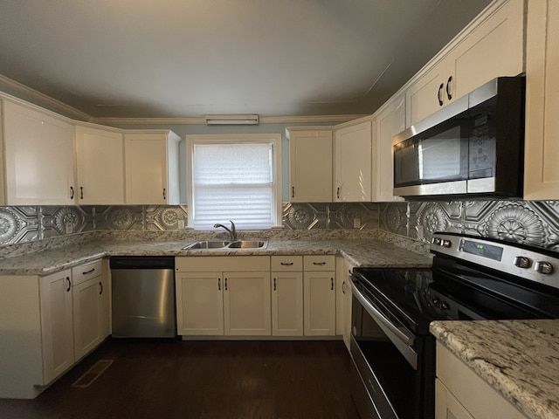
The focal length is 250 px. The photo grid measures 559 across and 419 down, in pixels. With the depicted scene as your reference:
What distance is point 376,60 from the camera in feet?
6.15

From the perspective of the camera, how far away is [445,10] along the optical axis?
1386 millimetres

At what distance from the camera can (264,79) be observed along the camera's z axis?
7.00ft

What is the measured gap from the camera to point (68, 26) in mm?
1496

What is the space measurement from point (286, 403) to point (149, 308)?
1526 mm

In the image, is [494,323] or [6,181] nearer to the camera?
[494,323]

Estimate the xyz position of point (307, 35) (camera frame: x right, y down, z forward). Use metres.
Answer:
(0.18, -1.12, 1.59)

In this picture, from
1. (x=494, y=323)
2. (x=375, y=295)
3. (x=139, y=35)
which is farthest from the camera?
(x=139, y=35)

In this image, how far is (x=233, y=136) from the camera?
3.03 meters

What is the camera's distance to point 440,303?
113 cm

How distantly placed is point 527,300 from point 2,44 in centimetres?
331

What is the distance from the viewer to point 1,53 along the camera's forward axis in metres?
1.76

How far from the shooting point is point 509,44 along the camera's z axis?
3.09 ft

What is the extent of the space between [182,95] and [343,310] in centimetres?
256

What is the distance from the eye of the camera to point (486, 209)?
58.1 inches

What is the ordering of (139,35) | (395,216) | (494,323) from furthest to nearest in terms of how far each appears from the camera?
(395,216) → (139,35) → (494,323)

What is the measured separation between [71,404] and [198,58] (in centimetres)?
259

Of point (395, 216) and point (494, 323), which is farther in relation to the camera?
point (395, 216)

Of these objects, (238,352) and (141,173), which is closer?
(238,352)

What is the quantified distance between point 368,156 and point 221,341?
231cm

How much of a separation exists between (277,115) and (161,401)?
288 cm

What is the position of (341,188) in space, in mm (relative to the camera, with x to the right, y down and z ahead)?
(659, -229, 2643)

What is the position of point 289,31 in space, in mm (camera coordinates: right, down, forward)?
(63, -1118, 1554)
